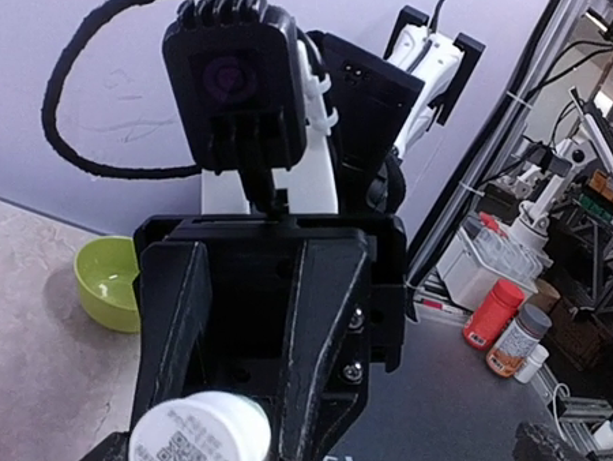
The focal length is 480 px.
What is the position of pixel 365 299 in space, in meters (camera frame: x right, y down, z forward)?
(0.019, 0.022, 0.149)

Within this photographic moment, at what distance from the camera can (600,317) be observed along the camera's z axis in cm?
290.5

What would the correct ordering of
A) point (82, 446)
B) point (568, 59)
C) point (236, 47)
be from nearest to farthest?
point (236, 47) → point (82, 446) → point (568, 59)

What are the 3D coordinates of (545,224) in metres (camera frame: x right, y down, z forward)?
(0.638, -0.014, 1.180)

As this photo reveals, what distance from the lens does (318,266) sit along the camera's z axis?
140mm

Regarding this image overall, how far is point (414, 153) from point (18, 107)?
1.771 ft

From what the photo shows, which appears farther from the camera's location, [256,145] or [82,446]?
[82,446]

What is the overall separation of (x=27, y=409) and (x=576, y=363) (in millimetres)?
3008

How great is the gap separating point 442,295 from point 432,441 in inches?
14.23

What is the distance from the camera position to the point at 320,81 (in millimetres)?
149

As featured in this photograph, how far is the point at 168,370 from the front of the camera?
118 millimetres

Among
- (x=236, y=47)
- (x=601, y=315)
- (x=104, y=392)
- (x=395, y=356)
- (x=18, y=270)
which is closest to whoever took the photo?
(x=236, y=47)

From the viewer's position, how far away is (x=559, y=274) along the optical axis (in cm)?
329.3

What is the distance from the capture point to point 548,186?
1.167m

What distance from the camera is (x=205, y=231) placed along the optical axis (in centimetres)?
16.1

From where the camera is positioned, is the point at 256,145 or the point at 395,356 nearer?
the point at 256,145

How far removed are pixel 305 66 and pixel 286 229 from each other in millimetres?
53

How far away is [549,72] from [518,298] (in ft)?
1.080

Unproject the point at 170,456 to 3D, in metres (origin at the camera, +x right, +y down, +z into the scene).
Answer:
(-0.026, 0.044, 0.084)

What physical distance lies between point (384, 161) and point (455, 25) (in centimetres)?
41.5

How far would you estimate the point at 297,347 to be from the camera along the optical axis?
0.393 ft

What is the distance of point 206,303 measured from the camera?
0.154m

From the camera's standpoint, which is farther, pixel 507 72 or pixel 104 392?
pixel 507 72
